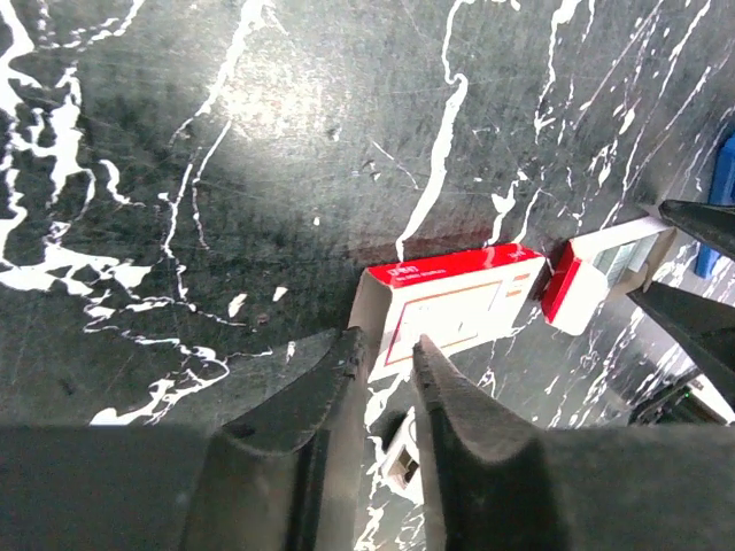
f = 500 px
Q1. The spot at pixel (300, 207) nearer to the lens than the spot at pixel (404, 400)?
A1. Yes.

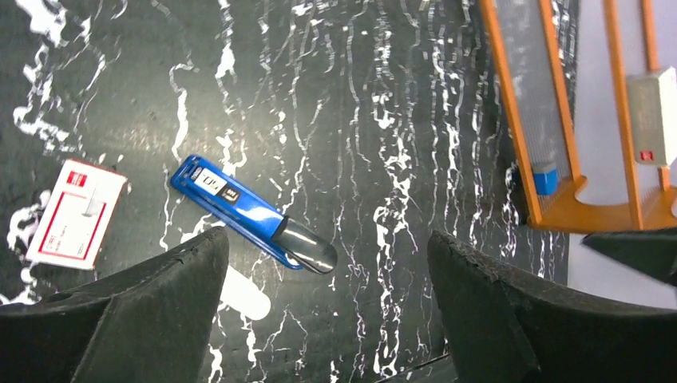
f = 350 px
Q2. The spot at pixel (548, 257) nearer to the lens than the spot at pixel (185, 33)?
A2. No.

